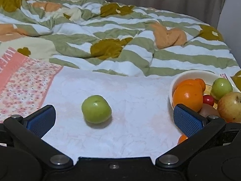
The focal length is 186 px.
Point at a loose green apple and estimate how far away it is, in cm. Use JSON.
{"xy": [96, 109], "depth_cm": 30.8}
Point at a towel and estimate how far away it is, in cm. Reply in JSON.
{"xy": [139, 89], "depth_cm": 40.9}
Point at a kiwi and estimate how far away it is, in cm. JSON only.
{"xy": [208, 110], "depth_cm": 31.0}
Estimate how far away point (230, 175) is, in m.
0.045
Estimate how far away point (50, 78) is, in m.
0.414
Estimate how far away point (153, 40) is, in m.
0.878
